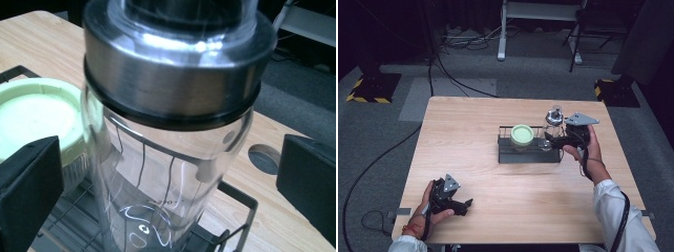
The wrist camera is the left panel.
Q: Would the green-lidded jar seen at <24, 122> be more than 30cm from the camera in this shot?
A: no
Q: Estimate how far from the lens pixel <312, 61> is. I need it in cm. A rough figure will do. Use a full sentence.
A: In this image, the depth of pixel <312, 61> is roughly 180cm.
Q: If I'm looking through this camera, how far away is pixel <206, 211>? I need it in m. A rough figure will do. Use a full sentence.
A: The z-distance from the camera to pixel <206, 211> is 0.26m.
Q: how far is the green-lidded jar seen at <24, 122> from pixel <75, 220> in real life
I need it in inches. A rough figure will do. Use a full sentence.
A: A string stretched from pixel <75, 220> to the green-lidded jar seen at <24, 122> would measure 4in.
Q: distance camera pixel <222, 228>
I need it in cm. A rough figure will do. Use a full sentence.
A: In this image, the depth of pixel <222, 228> is roughly 25cm.
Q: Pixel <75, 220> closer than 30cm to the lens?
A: yes
